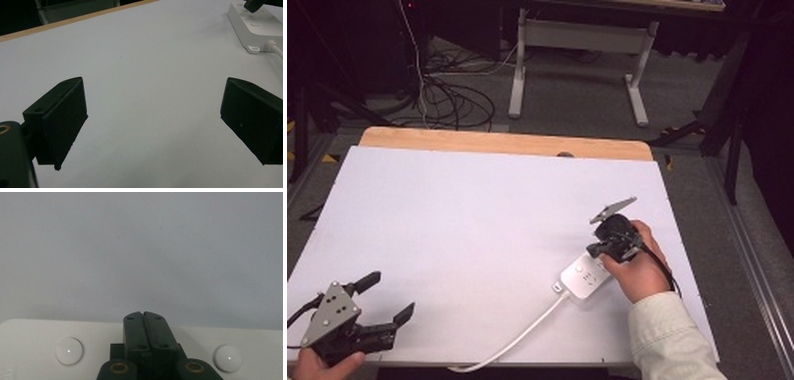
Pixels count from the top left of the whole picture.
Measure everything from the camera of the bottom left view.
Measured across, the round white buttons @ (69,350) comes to 1.5 cm.
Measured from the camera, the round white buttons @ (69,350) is 11.9 cm away.
